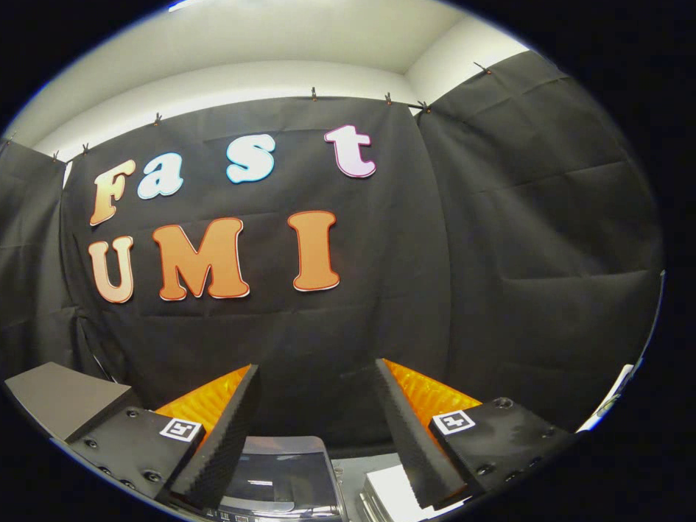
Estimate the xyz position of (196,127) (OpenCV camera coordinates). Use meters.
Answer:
(-0.667, -0.727, 0.753)

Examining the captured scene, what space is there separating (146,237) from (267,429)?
113.8 cm

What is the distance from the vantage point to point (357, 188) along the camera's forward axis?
3.052ft

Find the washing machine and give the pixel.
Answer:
(280, 478)

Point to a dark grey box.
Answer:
[62,397]

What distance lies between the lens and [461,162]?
2.985ft

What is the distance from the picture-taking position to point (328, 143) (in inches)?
35.51

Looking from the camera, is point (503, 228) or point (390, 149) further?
point (390, 149)

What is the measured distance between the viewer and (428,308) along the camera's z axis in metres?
0.973

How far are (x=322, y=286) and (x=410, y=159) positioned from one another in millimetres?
777

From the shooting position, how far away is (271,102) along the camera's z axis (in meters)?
0.843

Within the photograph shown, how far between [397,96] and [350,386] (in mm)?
1768

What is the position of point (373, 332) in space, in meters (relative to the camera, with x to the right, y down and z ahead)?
(0.111, 0.330, 0.922)

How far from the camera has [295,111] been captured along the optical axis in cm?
87.1

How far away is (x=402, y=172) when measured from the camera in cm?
98.0

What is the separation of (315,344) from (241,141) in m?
1.010

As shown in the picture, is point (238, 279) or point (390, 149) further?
point (390, 149)

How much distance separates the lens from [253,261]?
2.684ft
